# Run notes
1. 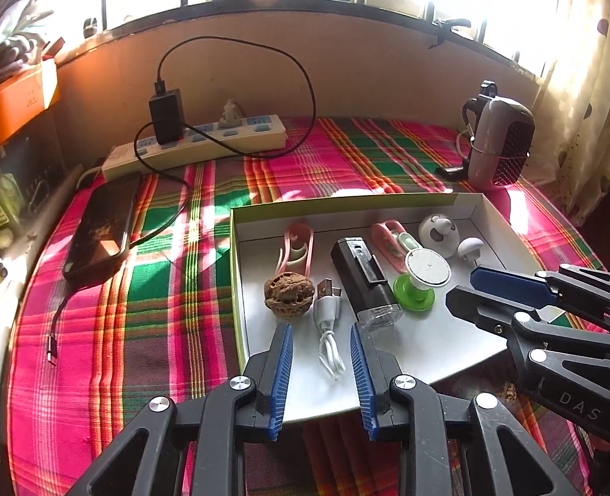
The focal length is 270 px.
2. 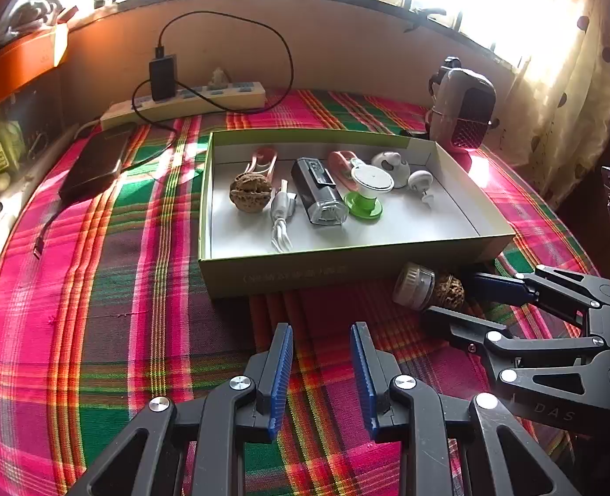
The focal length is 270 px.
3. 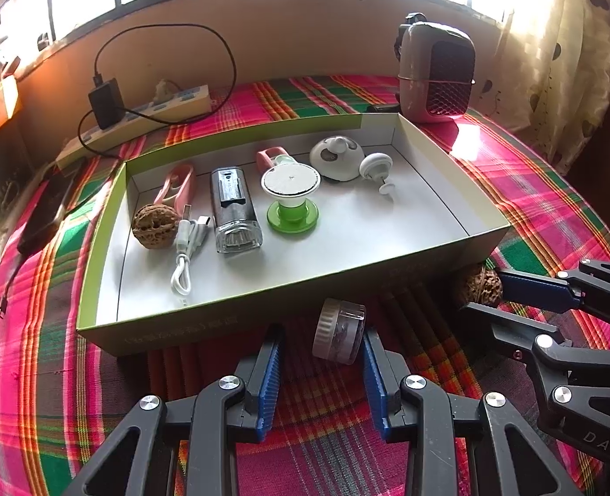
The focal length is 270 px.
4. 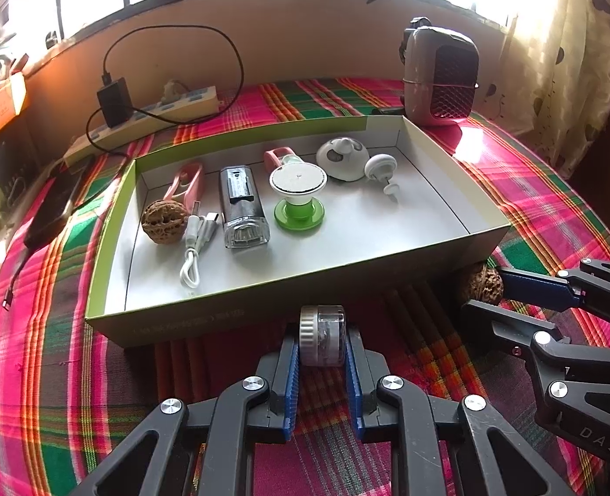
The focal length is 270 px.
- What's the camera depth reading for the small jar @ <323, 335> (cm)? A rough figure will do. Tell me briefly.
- About 10 centimeters.
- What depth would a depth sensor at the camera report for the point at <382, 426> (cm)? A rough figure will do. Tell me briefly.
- That's 6 centimeters.
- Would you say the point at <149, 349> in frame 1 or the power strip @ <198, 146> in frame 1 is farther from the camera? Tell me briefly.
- That's the power strip @ <198, 146> in frame 1.
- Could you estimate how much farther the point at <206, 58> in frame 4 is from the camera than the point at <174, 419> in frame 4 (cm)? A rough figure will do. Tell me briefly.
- The gap is 30 centimeters.
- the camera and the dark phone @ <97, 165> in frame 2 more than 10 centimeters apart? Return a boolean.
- true
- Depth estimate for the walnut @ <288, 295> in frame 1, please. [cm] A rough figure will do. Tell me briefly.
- The camera is 15 centimeters from the walnut @ <288, 295> in frame 1.
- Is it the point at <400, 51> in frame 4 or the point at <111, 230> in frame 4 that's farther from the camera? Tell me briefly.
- Farther: the point at <400, 51> in frame 4
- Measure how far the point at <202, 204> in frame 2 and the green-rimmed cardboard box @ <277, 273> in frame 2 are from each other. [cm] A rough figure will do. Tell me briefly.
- Around 6 centimeters, point to point.
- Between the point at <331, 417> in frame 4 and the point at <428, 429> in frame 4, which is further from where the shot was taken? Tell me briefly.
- It's the point at <331, 417> in frame 4.
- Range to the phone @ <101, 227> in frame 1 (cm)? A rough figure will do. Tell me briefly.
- The phone @ <101, 227> in frame 1 sits about 21 centimeters away.
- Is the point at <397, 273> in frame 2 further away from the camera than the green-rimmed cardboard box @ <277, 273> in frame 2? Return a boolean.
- true
